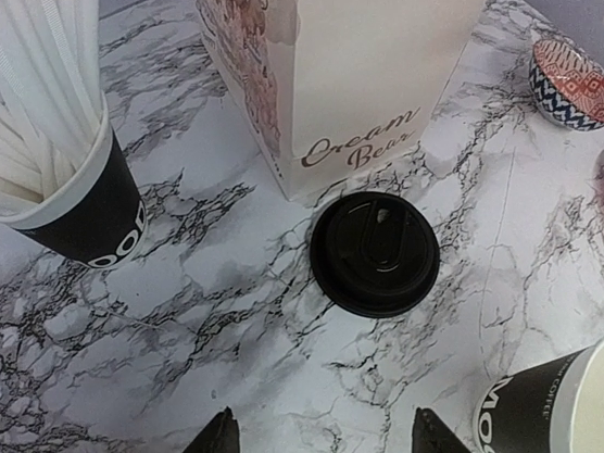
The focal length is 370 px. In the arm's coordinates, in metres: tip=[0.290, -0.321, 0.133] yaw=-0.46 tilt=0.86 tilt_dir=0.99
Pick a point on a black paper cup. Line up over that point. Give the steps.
Black paper cup: pixel (574, 422)
Going straight down, the gripper lands at: (300, 409)
Offset right in the picture ≈ 0.101 m
Offset up in the picture ≈ -0.014 m
Picture right, in the arm's axes = (cos(yaw), sin(yaw)) = (cos(-0.46), sin(-0.46)) = (0.896, -0.444)
Picture up, in the arm's axes = (-sin(yaw), cos(yaw)) = (0.444, 0.896)
Move = offset right · picture right + offset up · picture up = 0.101 · (0.896, -0.444) + (-0.014) · (0.444, 0.896) = (0.084, -0.057) m
Goal = tip + move = (0.290, -0.321) + (0.084, -0.057) = (0.374, -0.378) m
Length of the move = √(0.084² + (-0.057)²) = 0.102 m
Lined up already (within 0.02 m)? 0.102 ≥ 0.02, so no
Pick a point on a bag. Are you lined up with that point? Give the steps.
Bag: pixel (335, 62)
Going straight down, the gripper lands at: (300, 409)
Offset right in the picture ≈ 0.008 m
Offset up in the picture ≈ 0.144 m
Picture right, in the arm's axes = (cos(yaw), sin(yaw)) = (cos(-0.46), sin(-0.46)) = (0.896, -0.444)
Picture up, in the arm's axes = (-sin(yaw), cos(yaw)) = (0.444, 0.896)
Move = offset right · picture right + offset up · picture up = 0.008 · (0.896, -0.444) + 0.144 · (0.444, 0.896) = (0.071, 0.125) m
Goal = tip + move = (0.290, -0.321) + (0.071, 0.125) = (0.361, -0.196) m
Length of the move = √(0.071² + 0.125²) = 0.144 m
Lined up (within 0.02 m)? 0.144 ≥ 0.02, so no
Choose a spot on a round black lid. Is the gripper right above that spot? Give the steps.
Round black lid: pixel (374, 247)
Going straight down, the gripper lands at: (300, 409)
Offset right in the picture ≈ 0.046 m
Offset up in the picture ≈ 0.100 m
Picture right, in the arm's axes = (cos(yaw), sin(yaw)) = (cos(-0.46), sin(-0.46)) = (0.896, -0.444)
Picture up, in the arm's axes = (-sin(yaw), cos(yaw)) = (0.444, 0.896)
Move = offset right · picture right + offset up · picture up = 0.046 · (0.896, -0.444) + 0.100 · (0.444, 0.896) = (0.086, 0.069) m
Goal = tip + move = (0.290, -0.321) + (0.086, 0.069) = (0.376, -0.252) m
Length of the move = √(0.086² + 0.069²) = 0.110 m
Lined up (within 0.02 m)? 0.110 ≥ 0.02, so no
